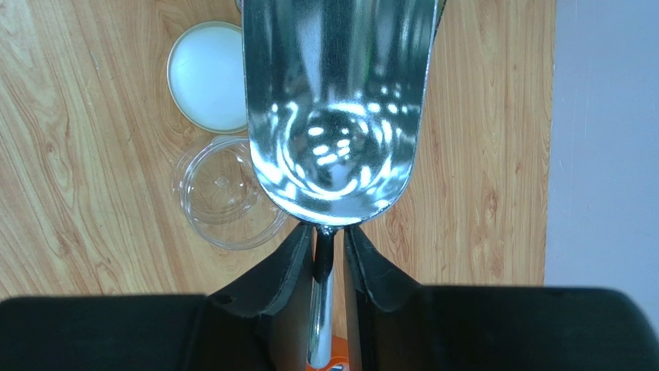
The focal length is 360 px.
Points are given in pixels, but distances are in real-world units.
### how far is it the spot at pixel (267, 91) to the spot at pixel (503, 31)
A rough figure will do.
~46 cm

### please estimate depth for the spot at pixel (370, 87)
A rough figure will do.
~11 cm

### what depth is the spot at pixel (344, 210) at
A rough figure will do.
~12 cm

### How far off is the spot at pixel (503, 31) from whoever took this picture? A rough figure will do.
~47 cm

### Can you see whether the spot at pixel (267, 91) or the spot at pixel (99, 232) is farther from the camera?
the spot at pixel (99, 232)

